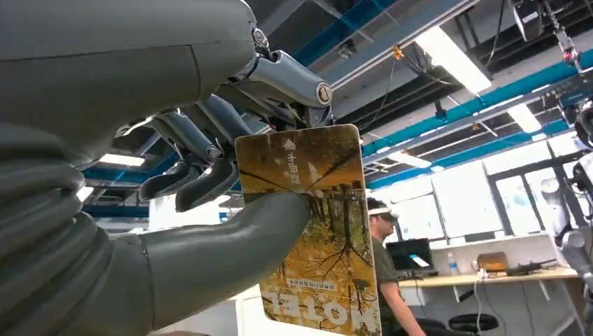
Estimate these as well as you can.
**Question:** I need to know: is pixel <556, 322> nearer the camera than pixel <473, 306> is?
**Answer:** yes

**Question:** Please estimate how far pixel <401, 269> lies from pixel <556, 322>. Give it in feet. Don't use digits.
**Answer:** four feet

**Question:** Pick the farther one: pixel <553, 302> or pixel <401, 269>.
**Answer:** pixel <401, 269>

